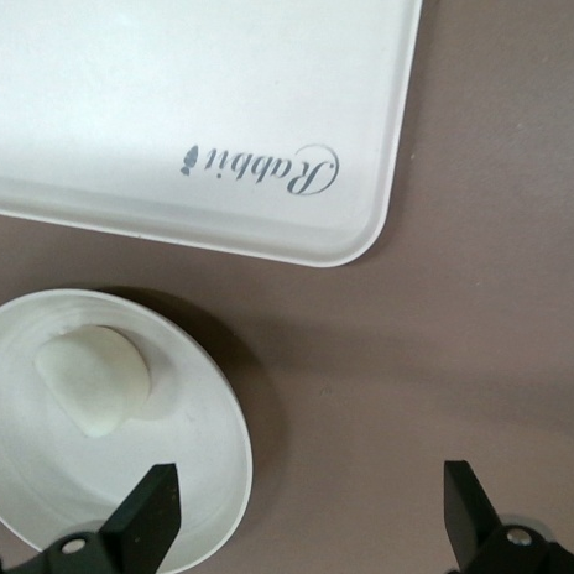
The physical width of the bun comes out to 5 cm.
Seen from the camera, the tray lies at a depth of 26 cm.
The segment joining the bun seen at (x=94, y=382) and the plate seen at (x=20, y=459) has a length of 12 cm.
